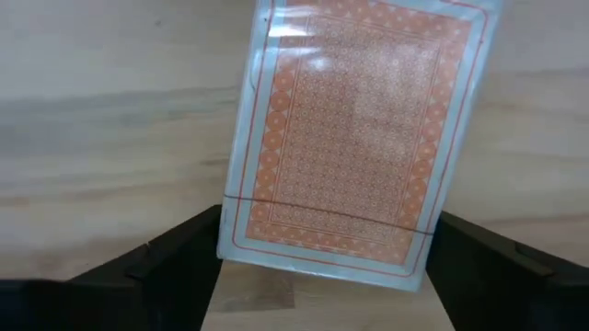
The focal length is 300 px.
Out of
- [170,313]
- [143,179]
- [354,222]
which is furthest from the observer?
[143,179]

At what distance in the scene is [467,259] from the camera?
0.077 m

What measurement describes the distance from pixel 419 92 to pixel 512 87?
0.044m

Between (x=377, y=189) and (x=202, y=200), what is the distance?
0.064 meters

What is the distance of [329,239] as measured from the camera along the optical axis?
3.62 inches

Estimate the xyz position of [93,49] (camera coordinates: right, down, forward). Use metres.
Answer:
(-0.071, -0.042, 0.103)

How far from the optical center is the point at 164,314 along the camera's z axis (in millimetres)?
65

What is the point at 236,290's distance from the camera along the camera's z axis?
0.390 ft

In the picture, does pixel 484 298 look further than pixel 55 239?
No

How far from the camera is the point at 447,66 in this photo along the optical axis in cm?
8.2

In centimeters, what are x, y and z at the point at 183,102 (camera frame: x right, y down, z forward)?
(-4.0, -2.3, 10.6)

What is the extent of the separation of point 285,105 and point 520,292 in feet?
0.233

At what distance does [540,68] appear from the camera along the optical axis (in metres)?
0.100

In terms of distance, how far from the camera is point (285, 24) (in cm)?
8.3

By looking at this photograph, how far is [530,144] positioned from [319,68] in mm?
82

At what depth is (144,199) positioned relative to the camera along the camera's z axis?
0.113 metres

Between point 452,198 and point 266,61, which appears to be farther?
point 452,198
